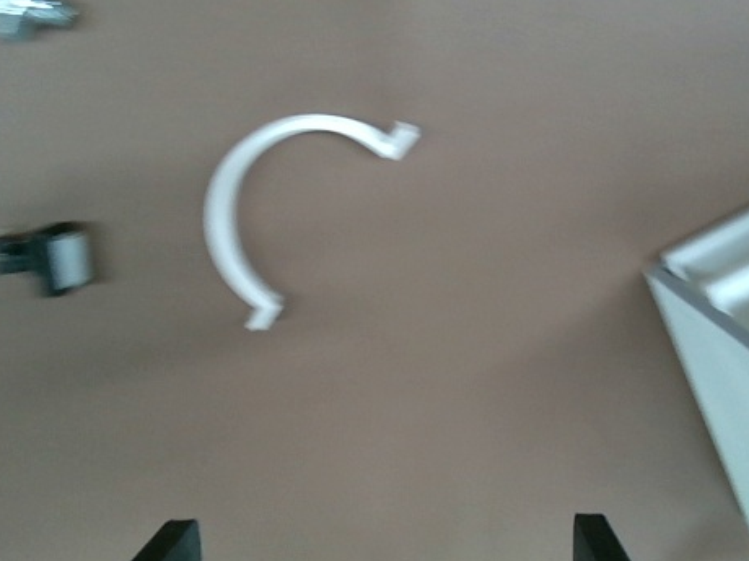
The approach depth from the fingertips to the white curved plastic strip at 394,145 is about 12.5 in.
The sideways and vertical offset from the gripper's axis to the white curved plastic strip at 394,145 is 0.6 in left and 5.7 in up.
